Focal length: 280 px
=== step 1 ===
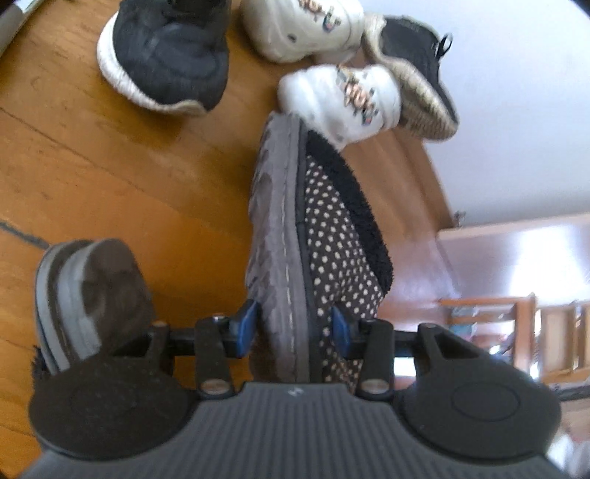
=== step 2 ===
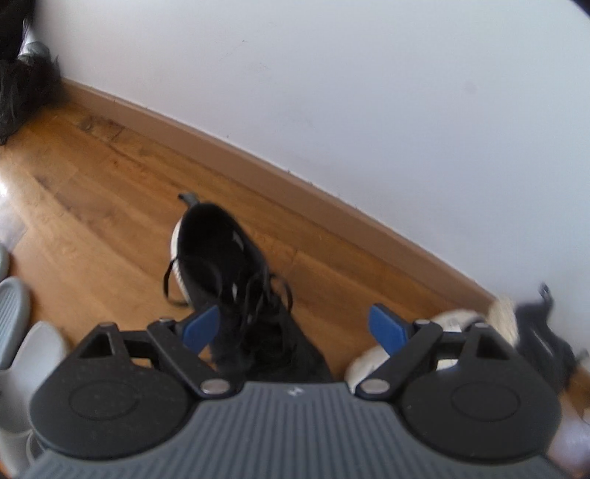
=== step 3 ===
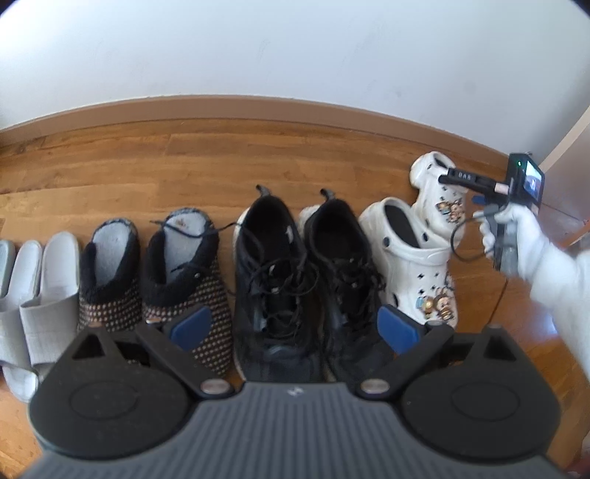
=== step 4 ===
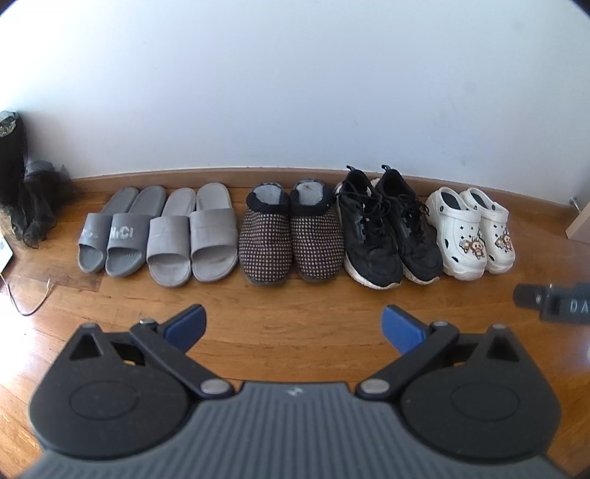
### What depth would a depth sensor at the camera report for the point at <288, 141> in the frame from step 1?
162 millimeters

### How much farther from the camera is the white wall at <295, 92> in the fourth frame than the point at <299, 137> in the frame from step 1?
303 millimeters

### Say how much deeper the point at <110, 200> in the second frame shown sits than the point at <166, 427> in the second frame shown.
236 millimeters

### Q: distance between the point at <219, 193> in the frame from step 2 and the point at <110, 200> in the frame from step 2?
144 millimeters

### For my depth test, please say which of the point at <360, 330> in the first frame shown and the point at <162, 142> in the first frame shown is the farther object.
the point at <162, 142> in the first frame shown

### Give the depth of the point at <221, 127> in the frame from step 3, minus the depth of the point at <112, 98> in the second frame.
208 millimeters

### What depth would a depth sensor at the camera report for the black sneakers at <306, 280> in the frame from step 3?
308 millimeters

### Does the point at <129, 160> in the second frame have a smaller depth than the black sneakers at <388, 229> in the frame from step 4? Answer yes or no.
yes

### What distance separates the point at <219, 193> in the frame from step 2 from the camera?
323 millimeters

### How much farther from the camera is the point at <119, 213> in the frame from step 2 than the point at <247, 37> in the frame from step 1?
46 millimeters

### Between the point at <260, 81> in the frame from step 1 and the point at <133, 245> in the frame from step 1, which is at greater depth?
the point at <260, 81> in the frame from step 1

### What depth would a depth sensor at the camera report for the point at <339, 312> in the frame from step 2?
294 millimeters

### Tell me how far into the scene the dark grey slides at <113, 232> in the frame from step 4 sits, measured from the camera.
456 millimeters

